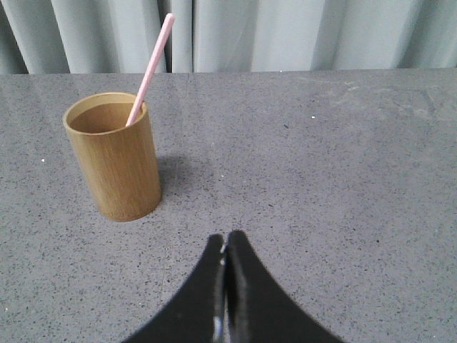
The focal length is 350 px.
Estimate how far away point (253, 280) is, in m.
0.08
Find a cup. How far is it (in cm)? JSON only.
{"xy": [115, 153], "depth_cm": 34.5}
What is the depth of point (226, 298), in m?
0.10
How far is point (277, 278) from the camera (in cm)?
35.9
